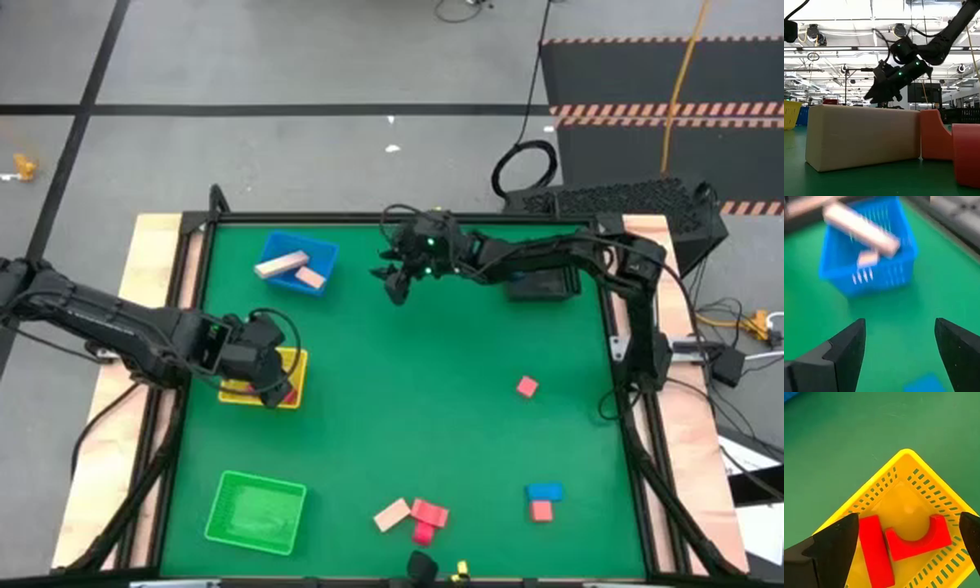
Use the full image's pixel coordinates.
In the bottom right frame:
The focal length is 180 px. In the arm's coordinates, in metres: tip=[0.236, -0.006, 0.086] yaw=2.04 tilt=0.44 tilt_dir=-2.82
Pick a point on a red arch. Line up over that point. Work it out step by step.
Red arch: pixel (918, 541)
Where the gripper would land: (896, 515)
Error right in the image ~ 0.022 m
Error up in the image ~ -0.027 m
Image right, in the arm's axes = (cos(yaw), sin(yaw)) = (cos(2.04), sin(2.04)) = (-0.452, 0.892)
Image up, in the arm's axes = (-sin(yaw), cos(yaw)) = (-0.892, -0.452)
Move = error right * image right + error up * image up = 0.022 * (-0.452, 0.892) + (-0.027) * (-0.892, -0.452) = (0.014, 0.032) m
Goal = tip + move = (0.236, -0.006) + (0.014, 0.032) = (0.250, 0.026) m
Distance to move = sqrt(0.014**2 + 0.032**2) = 0.035 m
Lined up before the move (within 0.02 m)? 0.035 >= 0.02, so no
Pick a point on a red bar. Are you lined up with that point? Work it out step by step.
Red bar: pixel (876, 555)
Where the gripper would land: (896, 515)
Error right in the image ~ -0.022 m
Error up in the image ~ -0.041 m
Image right, in the arm's axes = (cos(yaw), sin(yaw)) = (cos(2.04), sin(2.04)) = (-0.452, 0.892)
Image up, in the arm's axes = (-sin(yaw), cos(yaw)) = (-0.892, -0.452)
Move = error right * image right + error up * image up = -0.022 * (-0.452, 0.892) + (-0.041) * (-0.892, -0.452) = (0.047, -0.001) m
Goal = tip + move = (0.236, -0.006) + (0.047, -0.001) = (0.283, -0.007) m
Distance to move = sqrt(0.047**2 + (-0.001)**2) = 0.047 m
Lined up (within 0.02 m)? 0.047 >= 0.02, so no
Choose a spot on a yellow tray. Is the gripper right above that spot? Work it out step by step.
Yellow tray: pixel (908, 463)
Where the gripper would land: (896, 515)
Error right in the image ~ 0.007 m
Error up in the image ~ 0.049 m
Image right, in the arm's axes = (cos(yaw), sin(yaw)) = (cos(2.04), sin(2.04)) = (-0.452, 0.892)
Image up, in the arm's axes = (-sin(yaw), cos(yaw)) = (-0.892, -0.452)
Move = error right * image right + error up * image up = 0.007 * (-0.452, 0.892) + 0.049 * (-0.892, -0.452) = (-0.047, -0.016) m
Goal = tip + move = (0.236, -0.006) + (-0.047, -0.016) = (0.189, -0.022) m
Distance to move = sqrt((-0.047)**2 + (-0.016)**2) = 0.050 m
Lined up (within 0.02 m)? 0.050 >= 0.02, so no
